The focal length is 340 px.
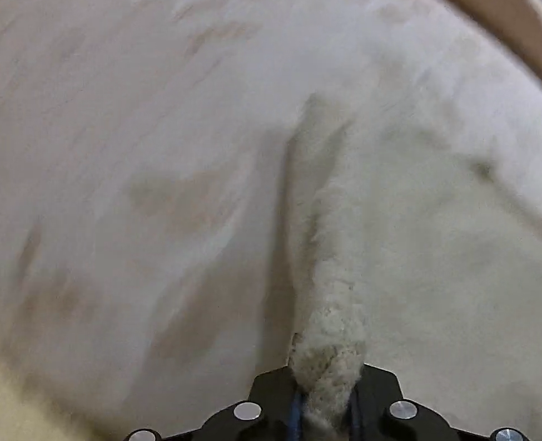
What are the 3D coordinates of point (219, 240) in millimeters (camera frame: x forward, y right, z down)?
(196, -30, 11)

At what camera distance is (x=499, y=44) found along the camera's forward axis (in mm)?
641

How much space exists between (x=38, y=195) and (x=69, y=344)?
0.088 m

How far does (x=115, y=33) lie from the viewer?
9.47 inches

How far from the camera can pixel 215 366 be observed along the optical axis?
166 mm

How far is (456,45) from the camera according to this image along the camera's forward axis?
0.485 m

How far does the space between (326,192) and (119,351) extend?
16.4cm

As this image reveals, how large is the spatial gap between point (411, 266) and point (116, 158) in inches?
8.40

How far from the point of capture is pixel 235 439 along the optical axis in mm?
63

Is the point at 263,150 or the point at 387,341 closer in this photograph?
the point at 387,341

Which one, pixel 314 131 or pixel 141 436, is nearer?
pixel 141 436

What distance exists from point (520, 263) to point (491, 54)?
52.3 centimetres

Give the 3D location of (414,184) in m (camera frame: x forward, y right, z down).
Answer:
(0.275, 0.120, -0.033)

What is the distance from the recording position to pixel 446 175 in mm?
298

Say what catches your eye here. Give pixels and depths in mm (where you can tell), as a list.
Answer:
- pale patterned bedsheet [132,107]: 215 mm
- white fluffy fleece garment [333,324]

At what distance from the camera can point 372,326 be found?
19.9 cm

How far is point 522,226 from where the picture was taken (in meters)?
0.317
